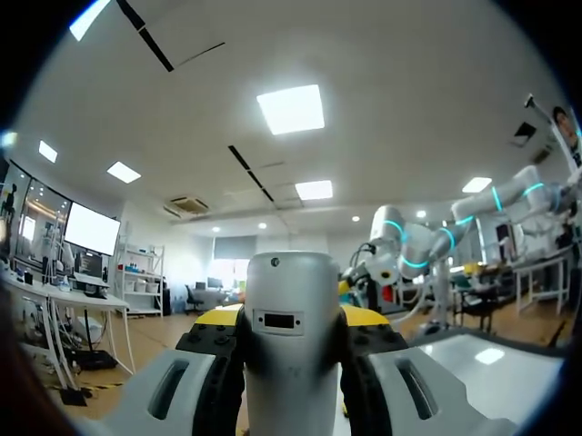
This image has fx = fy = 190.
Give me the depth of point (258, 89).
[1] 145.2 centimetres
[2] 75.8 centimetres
1
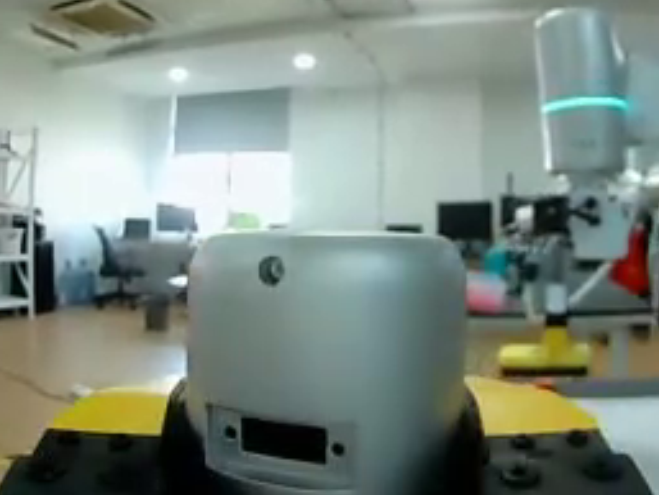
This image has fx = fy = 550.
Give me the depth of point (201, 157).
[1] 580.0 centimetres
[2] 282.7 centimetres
1
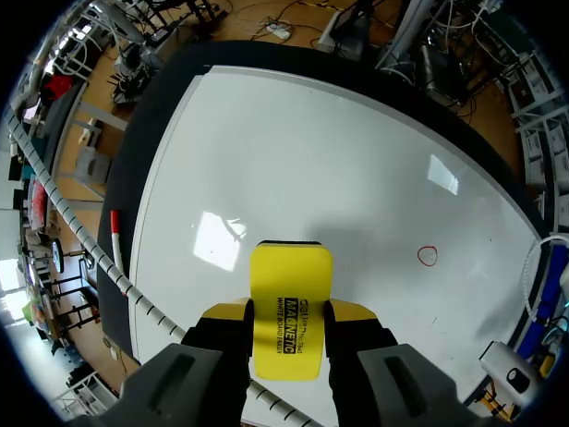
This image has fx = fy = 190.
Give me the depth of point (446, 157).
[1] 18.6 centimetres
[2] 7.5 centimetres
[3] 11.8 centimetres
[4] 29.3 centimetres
1
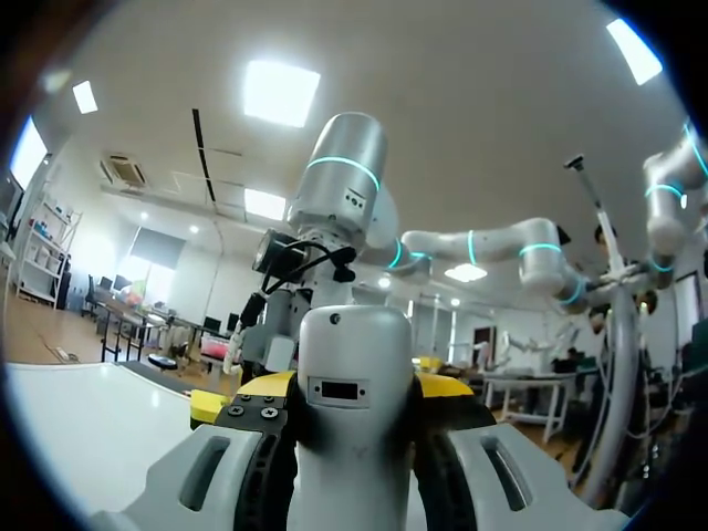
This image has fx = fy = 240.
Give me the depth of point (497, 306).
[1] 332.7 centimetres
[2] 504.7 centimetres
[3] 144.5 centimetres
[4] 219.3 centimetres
2
